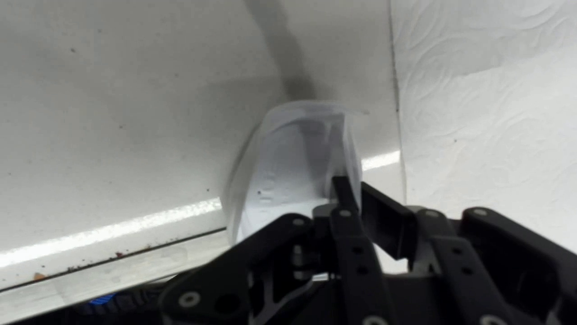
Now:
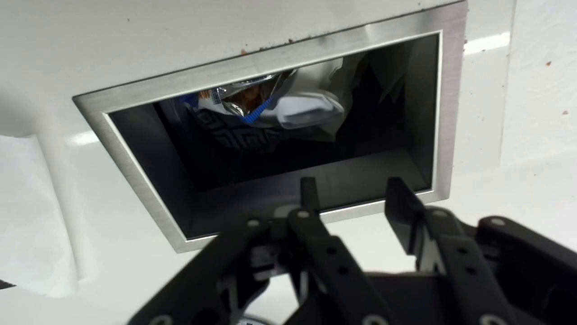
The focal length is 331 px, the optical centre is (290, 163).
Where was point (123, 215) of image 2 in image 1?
out of view
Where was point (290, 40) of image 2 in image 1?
[118, 254]
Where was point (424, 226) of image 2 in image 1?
on the gripper
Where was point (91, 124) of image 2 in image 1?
out of view
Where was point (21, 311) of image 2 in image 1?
out of view
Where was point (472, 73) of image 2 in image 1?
hidden
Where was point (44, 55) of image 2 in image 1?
out of view
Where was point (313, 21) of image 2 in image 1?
[153, 228]
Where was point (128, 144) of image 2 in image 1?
out of view
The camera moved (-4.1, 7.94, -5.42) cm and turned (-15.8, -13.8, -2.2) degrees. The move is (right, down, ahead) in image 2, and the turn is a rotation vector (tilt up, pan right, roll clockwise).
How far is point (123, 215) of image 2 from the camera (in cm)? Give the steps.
Same point in image 1: out of view, so can't triangulate
Depth: about 32.0 cm
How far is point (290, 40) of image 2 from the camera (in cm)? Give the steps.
Same point in image 1: (118, 254)
Lens distortion: small
Without the rotation = (118, 254) rotated by (15.8, 13.8, 2.2) degrees = (212, 152)
Disparity in y = 152 - 40 = 112 px
Pixels from centre = 152 - 163 = -11 px
Depth = (focal length * move down - pixels from centre * move ahead) / disparity = (331 * 7.94 - (-11) * (-5.42)) / 112 = (2628.14 - 59.62) / 112 = 2568.52 / 112 = 22.9 cm
